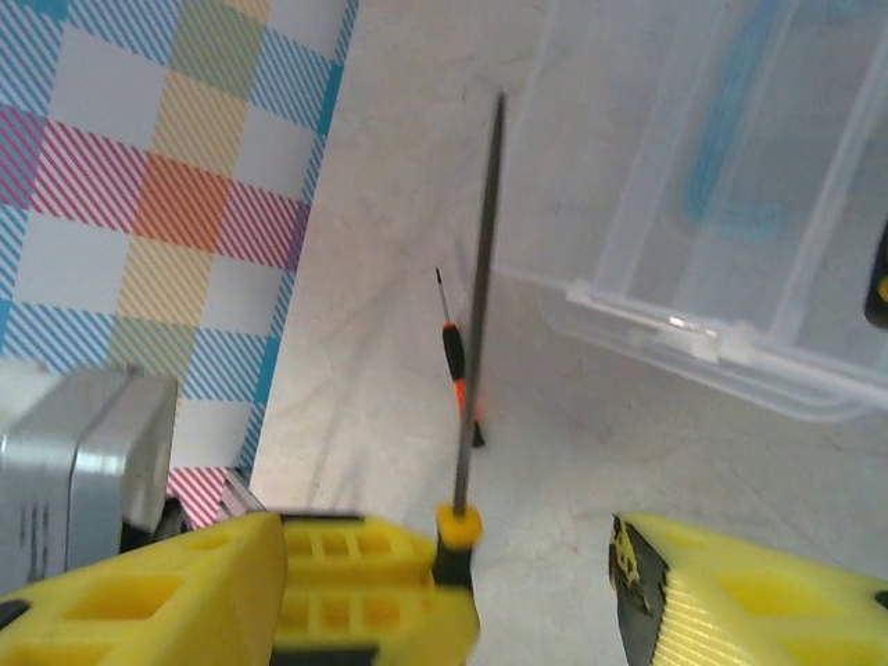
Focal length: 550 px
(1) If we only count the gripper's forward direction, how far is the black-and-orange screwdriver near (x=454, y=353) from the fingertips?
Solution: 288 millimeters
(2) My fingers vs the black-and-orange screwdriver near (x=454, y=353): how far apart, left to right?
Solution: right by 9 millimeters
